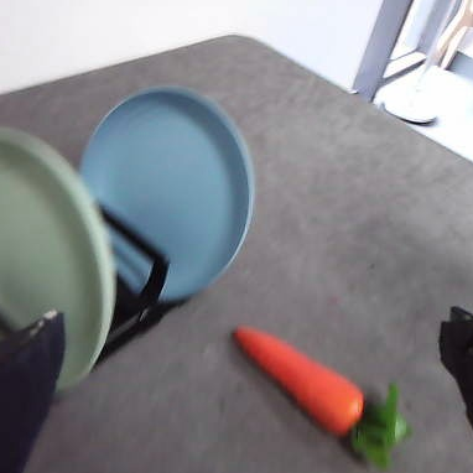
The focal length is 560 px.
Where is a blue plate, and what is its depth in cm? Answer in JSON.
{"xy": [166, 165], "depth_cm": 56.3}
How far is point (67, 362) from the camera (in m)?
0.437
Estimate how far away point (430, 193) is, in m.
0.827
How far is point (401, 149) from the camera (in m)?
0.907
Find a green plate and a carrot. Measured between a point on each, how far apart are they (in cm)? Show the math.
Green plate: pixel (17, 221), depth ≈ 47.3 cm
Carrot: pixel (323, 393), depth ≈ 49.1 cm
Offset in the image plane ≈ 29.9 cm
Depth offset = 49.1 − 47.3 = 1.8 cm
Total distance = √(offset in the image plane² + depth offset²) = √(29.9² + 1.8²) = 30.0 cm
